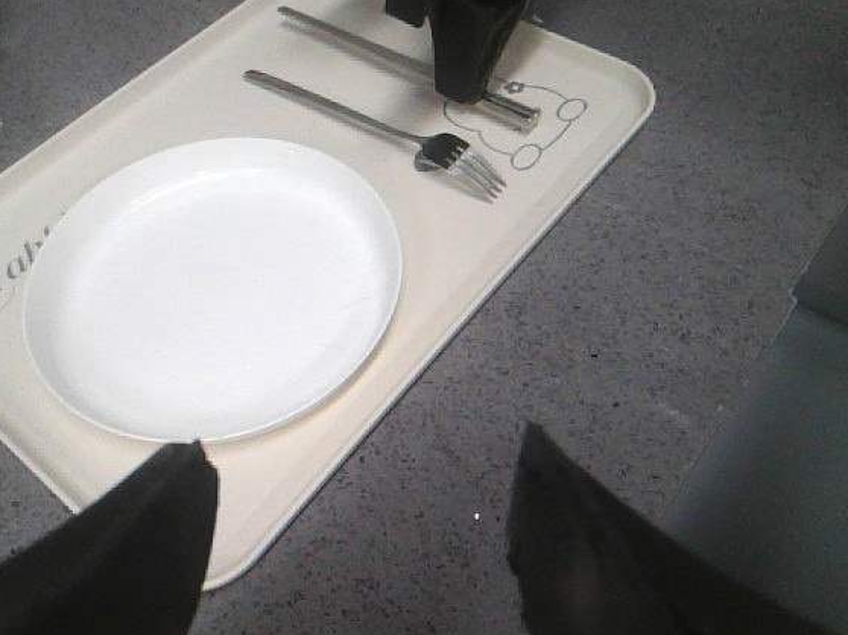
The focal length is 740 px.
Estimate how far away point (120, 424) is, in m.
0.336
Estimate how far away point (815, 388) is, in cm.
32.9
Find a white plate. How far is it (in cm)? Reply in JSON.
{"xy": [215, 287], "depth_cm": 37.9}
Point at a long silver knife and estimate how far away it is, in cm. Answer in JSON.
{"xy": [522, 116], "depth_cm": 43.1}
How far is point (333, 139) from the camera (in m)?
0.439
